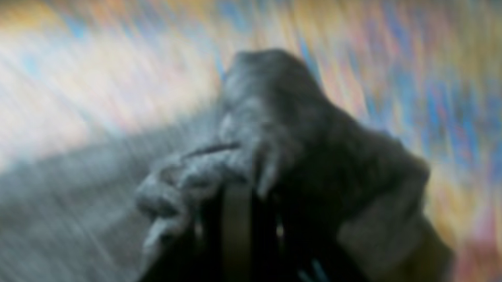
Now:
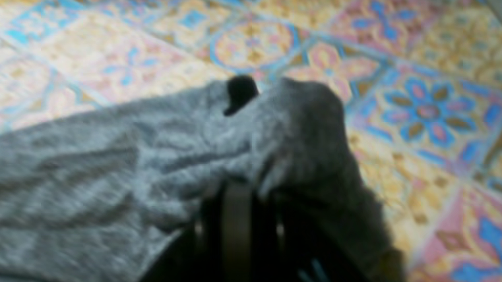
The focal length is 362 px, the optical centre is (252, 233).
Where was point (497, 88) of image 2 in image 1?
out of view
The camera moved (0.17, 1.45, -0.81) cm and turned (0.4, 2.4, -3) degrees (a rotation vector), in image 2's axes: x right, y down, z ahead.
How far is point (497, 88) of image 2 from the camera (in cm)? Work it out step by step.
Match in image 1: out of view, so can't triangulate
Estimated depth: about 27.0 cm
